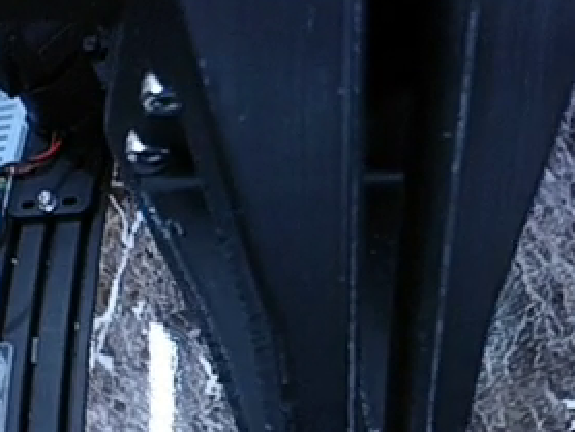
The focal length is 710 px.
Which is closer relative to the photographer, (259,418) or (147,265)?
(259,418)

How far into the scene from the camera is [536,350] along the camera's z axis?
1.352 ft

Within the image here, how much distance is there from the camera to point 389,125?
90 mm

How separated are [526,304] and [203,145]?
0.397 meters

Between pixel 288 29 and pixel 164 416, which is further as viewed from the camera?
pixel 164 416

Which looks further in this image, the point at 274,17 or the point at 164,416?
the point at 164,416

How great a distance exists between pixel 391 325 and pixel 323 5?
4.0 centimetres

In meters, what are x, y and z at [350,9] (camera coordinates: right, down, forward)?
(0.006, -0.020, 0.067)

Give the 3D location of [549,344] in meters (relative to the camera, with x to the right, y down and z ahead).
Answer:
(0.161, 0.080, 0.413)

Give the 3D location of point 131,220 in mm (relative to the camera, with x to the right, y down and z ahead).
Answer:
(-112, 3, 499)

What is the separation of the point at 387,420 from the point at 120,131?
0.193 feet

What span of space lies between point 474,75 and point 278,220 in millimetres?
27

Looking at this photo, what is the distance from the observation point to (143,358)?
444mm

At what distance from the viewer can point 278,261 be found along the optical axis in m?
0.071

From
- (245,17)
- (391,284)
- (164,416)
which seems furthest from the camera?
(164,416)

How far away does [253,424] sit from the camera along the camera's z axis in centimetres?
8.9

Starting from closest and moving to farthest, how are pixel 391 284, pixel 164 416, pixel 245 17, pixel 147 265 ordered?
pixel 245 17 < pixel 391 284 < pixel 164 416 < pixel 147 265

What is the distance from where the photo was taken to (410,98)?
8.8 cm

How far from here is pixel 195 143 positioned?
7.1 cm

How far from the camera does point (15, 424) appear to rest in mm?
431

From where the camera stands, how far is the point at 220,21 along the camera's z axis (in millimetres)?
65

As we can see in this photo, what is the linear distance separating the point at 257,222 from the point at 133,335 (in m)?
0.404
